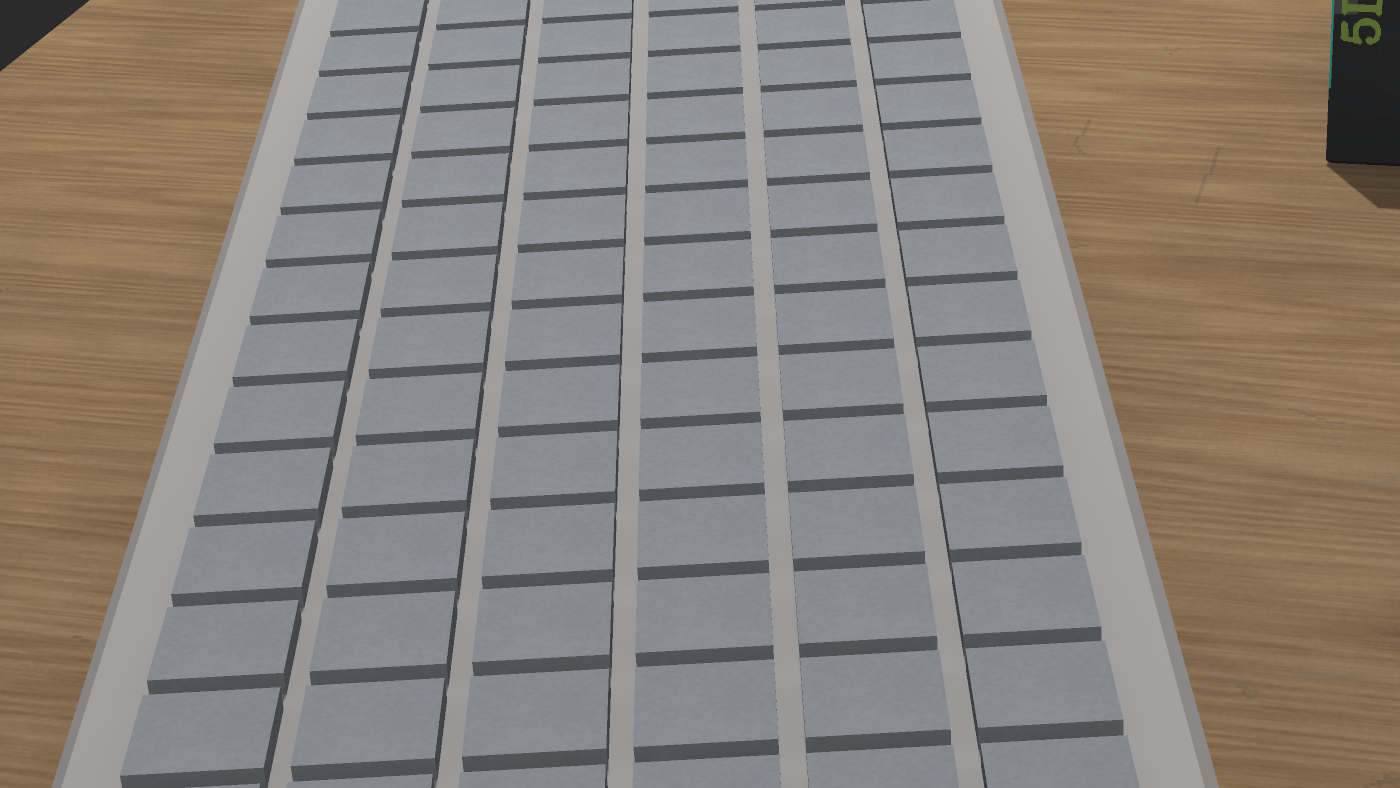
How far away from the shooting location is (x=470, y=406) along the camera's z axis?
401 millimetres

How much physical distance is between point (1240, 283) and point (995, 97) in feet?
0.192

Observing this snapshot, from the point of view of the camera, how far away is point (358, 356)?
16.66 inches

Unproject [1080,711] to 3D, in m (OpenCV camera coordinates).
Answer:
(0.042, 0.035, 0.329)

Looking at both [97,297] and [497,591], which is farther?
[97,297]

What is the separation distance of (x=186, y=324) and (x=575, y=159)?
0.067 meters

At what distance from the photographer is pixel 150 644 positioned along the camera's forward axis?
1.177ft

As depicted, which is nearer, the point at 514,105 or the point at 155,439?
the point at 155,439

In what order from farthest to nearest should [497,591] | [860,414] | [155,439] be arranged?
1. [155,439]
2. [860,414]
3. [497,591]

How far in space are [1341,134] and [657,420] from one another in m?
0.154

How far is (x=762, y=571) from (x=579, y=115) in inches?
5.76

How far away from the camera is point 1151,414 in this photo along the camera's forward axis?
0.423 meters

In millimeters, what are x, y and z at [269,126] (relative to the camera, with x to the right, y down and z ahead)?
(-72, -45, 501)

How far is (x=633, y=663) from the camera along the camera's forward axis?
348mm

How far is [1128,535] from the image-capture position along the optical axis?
0.367 metres

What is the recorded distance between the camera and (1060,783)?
31.7 cm

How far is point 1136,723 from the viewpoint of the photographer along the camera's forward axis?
331mm

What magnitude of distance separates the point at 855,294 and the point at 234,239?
4.01 inches

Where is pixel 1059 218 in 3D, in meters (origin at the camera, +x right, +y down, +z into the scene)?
(0.055, -0.027, 0.453)

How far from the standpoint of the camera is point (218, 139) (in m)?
0.534

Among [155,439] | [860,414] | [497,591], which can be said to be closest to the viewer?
[497,591]

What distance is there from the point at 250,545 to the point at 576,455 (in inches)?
1.75
